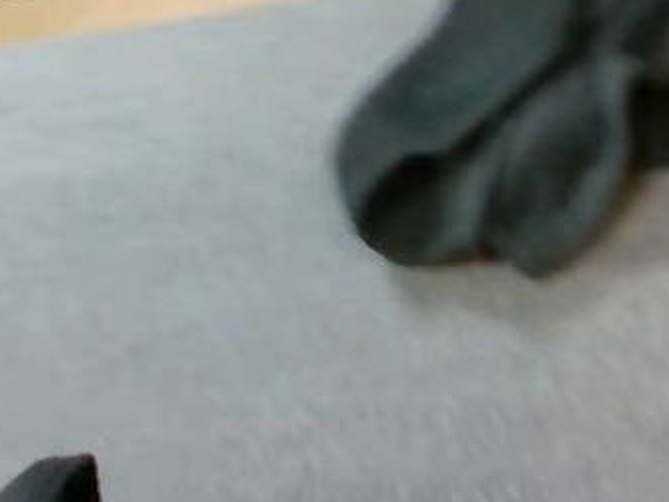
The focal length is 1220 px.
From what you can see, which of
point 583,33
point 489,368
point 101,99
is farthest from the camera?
point 101,99

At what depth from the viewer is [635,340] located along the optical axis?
20.22 inches

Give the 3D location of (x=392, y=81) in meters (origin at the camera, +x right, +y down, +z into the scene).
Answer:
(0.030, -0.088, 0.635)

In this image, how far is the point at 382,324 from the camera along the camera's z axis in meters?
0.565

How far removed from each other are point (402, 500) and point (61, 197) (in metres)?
0.311

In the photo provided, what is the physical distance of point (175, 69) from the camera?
760 mm

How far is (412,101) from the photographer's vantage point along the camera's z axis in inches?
24.46

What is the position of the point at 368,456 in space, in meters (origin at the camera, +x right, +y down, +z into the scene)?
(0.014, 0.087, 0.518)

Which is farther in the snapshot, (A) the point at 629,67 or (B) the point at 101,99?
(B) the point at 101,99

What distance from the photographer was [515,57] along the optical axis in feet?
2.020

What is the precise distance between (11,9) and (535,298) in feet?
1.637

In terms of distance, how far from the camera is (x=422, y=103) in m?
0.619

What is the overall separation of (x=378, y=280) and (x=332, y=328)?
3.3cm

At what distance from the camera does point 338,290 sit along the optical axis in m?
0.589

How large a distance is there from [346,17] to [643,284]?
0.288 meters

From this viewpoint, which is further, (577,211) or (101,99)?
(101,99)

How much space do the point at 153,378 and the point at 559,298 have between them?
0.197 m

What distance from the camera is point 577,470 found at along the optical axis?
48.1 centimetres

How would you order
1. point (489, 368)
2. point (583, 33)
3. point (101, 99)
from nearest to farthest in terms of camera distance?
point (489, 368), point (583, 33), point (101, 99)

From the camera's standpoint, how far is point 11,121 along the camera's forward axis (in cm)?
78.1

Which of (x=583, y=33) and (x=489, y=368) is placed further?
(x=583, y=33)

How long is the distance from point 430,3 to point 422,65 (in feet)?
0.314

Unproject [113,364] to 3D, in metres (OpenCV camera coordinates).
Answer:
(-0.109, 0.056, 0.605)
